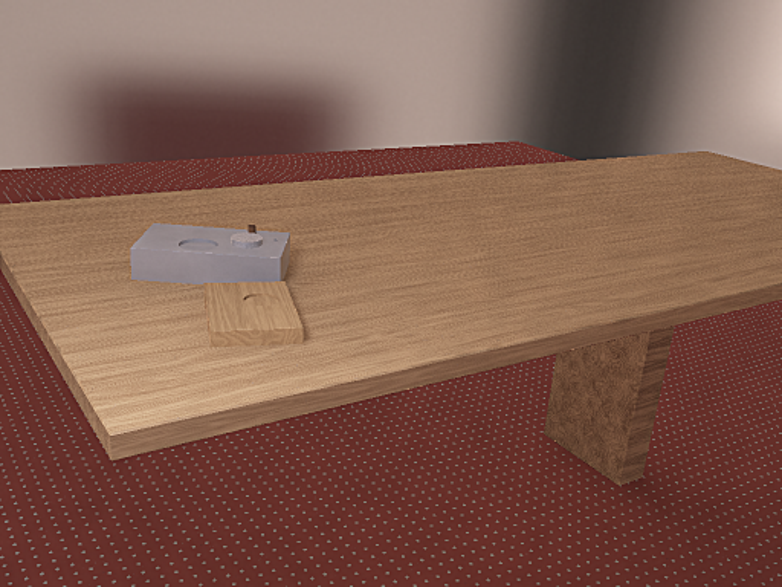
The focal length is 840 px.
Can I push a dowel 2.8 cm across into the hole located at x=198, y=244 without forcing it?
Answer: Yep
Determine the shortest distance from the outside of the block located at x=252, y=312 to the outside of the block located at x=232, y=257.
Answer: 2.1 cm
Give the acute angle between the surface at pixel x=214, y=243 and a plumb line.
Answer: 83°
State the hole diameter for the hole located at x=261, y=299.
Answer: 4.3 cm
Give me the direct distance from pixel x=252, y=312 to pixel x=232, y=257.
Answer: 14.1 cm
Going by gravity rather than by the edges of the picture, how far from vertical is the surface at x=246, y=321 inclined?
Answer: 89°
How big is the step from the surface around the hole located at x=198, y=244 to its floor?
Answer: 0.5 cm
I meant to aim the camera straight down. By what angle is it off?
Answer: 69°
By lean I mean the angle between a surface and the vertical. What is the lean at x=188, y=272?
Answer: 0°
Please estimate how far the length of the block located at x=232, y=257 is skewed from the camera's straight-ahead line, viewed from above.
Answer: 88°
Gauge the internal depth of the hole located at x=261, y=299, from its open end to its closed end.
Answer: 0.4 cm
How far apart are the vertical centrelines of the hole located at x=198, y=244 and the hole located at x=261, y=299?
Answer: 15.9 cm
